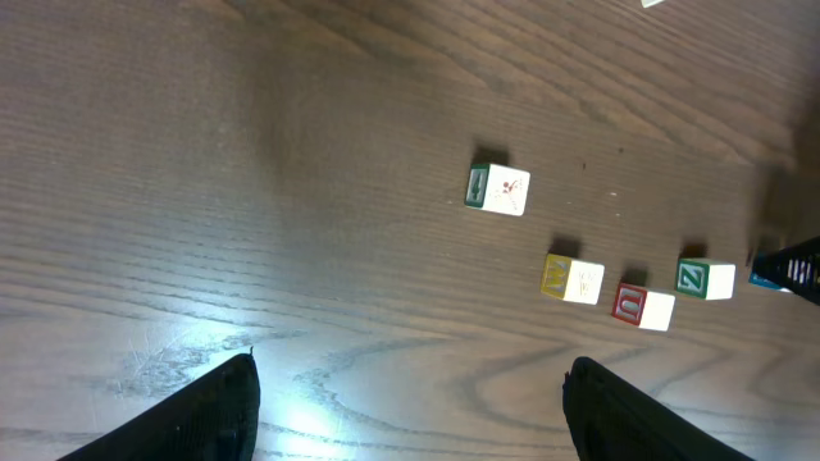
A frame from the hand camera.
**Question:** Which side edge of the image is the red-faced cube @ column 645, row 306 not close to, right or left?
**Answer:** Left.

**Question:** Turning the photo upside down by spinning it 180 degrees, on which side would the red-faced cube @ column 645, row 306 appear, left or right?
**Answer:** Left.

